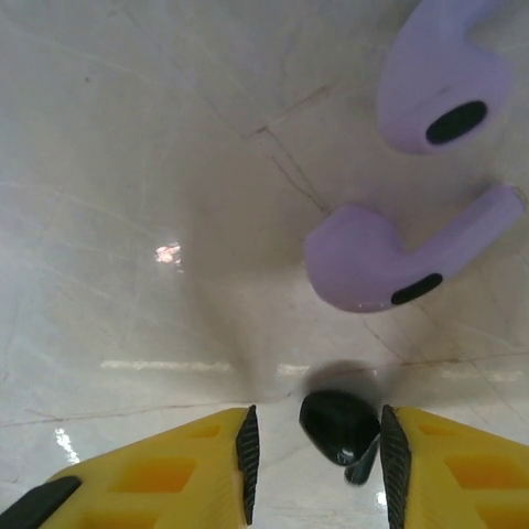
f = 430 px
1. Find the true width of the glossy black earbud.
1.4 centimetres
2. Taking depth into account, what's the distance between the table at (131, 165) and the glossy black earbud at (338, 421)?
6.3 centimetres
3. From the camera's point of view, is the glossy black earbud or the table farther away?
the glossy black earbud
